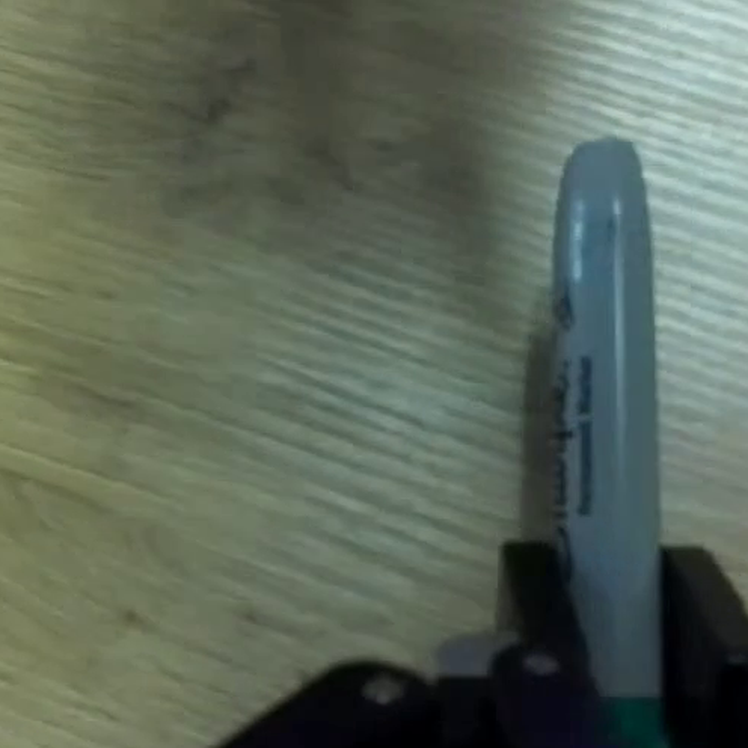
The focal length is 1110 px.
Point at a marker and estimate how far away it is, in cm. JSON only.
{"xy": [600, 355], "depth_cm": 16.3}
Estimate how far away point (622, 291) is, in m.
0.165
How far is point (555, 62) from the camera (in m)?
0.215
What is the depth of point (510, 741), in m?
0.109
